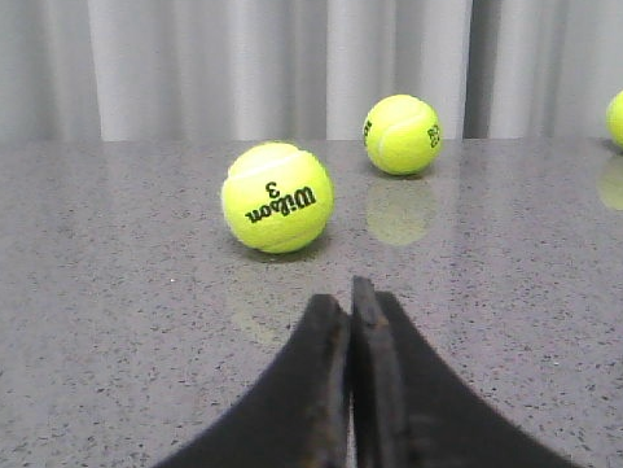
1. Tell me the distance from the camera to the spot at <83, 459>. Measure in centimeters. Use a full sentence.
The z-distance from the camera to the spot at <83, 459> is 24 cm.
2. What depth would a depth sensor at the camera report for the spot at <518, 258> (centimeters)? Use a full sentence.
From the lens, the spot at <518, 258> is about 39 cm away.
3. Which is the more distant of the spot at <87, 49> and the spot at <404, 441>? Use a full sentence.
Between the spot at <87, 49> and the spot at <404, 441>, the greater distance from the camera belongs to the spot at <87, 49>.
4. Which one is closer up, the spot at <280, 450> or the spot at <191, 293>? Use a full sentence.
Comparing how far the spot at <280, 450> and the spot at <191, 293> are from the camera, the nearer is the spot at <280, 450>.
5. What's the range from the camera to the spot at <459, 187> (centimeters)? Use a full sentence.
From the viewpoint of this photo, the spot at <459, 187> is 52 cm away.
